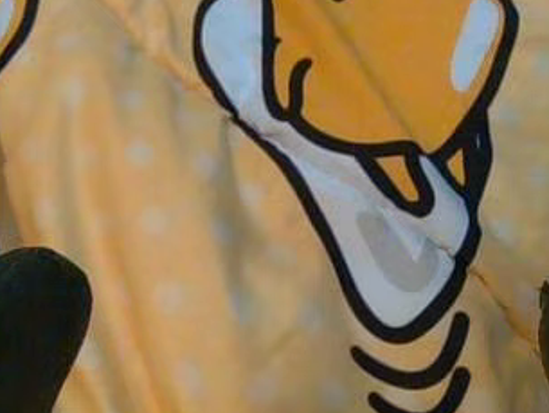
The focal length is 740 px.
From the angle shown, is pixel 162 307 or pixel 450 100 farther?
pixel 450 100

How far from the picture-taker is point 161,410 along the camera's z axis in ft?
0.776

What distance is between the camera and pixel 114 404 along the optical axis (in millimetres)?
237

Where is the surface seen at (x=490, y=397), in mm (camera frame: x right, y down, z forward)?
(72, 64, 248)

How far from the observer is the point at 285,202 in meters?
0.273

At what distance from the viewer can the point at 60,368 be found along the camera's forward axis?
0.095 m

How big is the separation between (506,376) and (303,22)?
0.161 metres

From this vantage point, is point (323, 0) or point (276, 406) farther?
point (323, 0)

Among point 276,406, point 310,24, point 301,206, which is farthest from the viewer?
point 310,24

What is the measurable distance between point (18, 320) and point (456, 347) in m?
0.195

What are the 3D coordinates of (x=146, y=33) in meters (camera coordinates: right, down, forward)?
(-0.055, -0.074, 0.318)

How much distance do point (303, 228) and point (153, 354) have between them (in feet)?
0.230

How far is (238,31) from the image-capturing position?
31.5cm

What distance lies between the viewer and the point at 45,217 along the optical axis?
0.266 meters

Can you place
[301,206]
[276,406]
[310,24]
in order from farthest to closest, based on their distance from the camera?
[310,24]
[301,206]
[276,406]

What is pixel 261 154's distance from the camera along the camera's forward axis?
28.3 centimetres

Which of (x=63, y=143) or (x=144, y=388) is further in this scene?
(x=63, y=143)

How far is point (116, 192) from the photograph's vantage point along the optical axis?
0.880 ft

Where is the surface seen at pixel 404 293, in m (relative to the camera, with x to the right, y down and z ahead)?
(0.045, 0.031, 0.259)

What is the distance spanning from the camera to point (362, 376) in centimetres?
24.9

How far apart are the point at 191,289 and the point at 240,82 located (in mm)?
95

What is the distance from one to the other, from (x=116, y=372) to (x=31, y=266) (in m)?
0.158

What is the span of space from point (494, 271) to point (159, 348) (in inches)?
4.80
